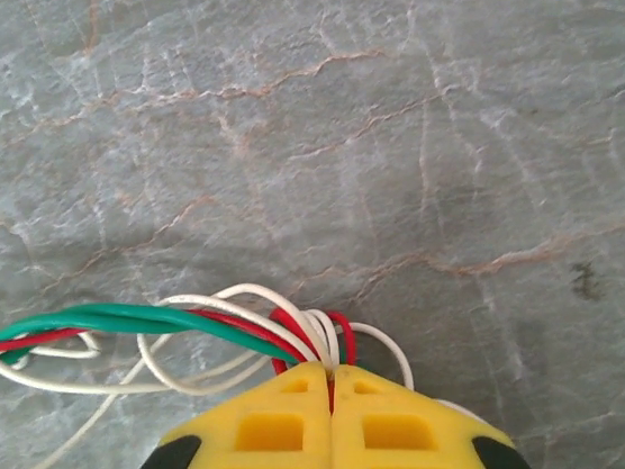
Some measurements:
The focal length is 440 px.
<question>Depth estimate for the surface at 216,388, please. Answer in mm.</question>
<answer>Estimated at 113 mm.</answer>
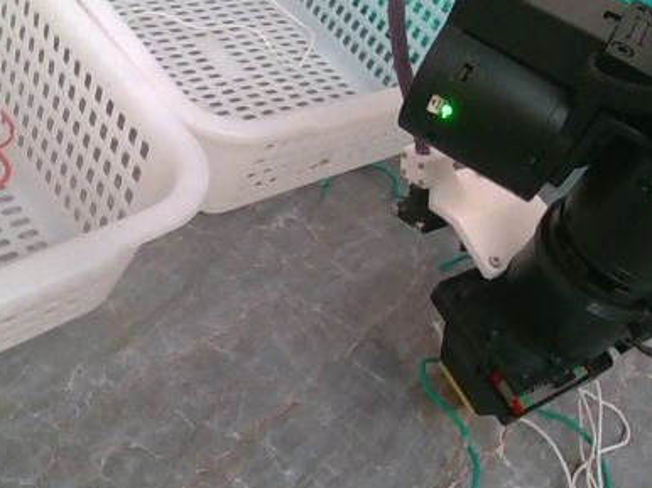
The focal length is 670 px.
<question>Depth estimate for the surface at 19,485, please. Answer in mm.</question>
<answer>Estimated at 279 mm.</answer>
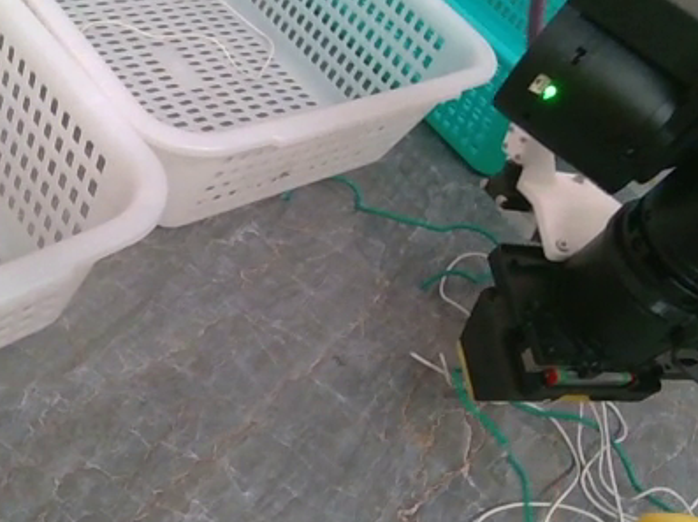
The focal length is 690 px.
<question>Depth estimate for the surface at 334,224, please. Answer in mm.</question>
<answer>Estimated at 462 mm.</answer>
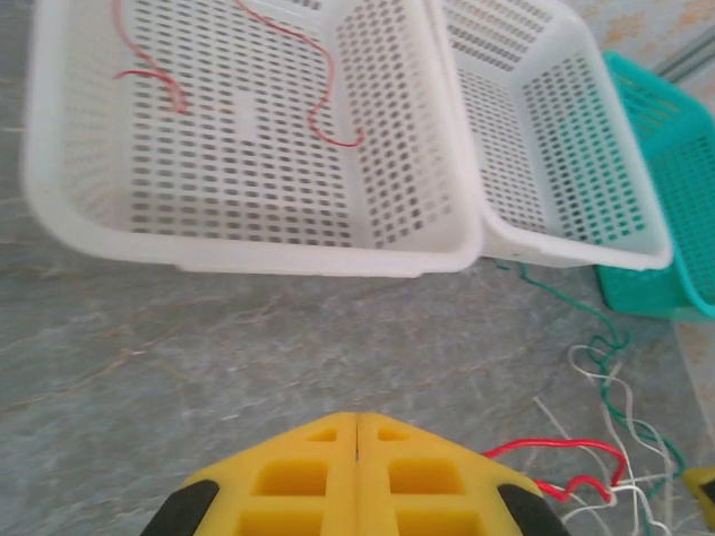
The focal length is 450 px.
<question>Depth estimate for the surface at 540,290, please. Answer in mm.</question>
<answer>Estimated at 489 mm.</answer>
